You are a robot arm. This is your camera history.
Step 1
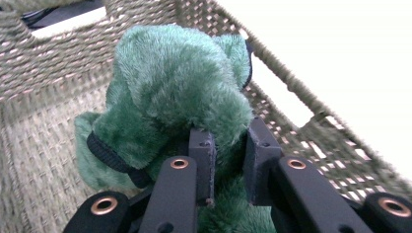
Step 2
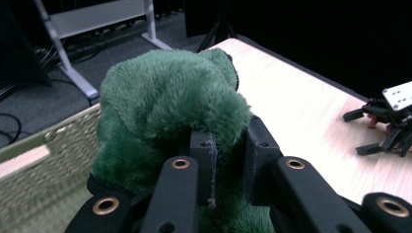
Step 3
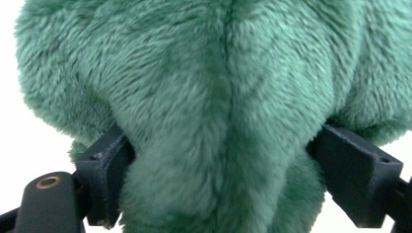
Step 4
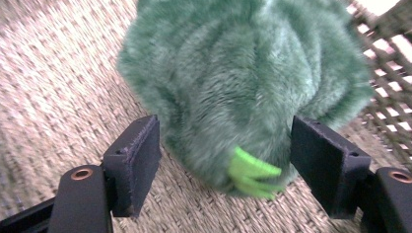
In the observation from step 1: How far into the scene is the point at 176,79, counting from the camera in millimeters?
Depth: 93 millimetres.
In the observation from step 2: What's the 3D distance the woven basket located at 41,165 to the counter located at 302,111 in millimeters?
~529 millimetres
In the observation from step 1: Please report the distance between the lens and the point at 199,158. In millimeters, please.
Depth: 80 millimetres.
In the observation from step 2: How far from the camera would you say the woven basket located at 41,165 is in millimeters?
Maybe 314 millimetres.
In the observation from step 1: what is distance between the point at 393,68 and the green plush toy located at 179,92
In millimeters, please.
398 millimetres or so.
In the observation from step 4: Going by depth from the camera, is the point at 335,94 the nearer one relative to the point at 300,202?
Yes
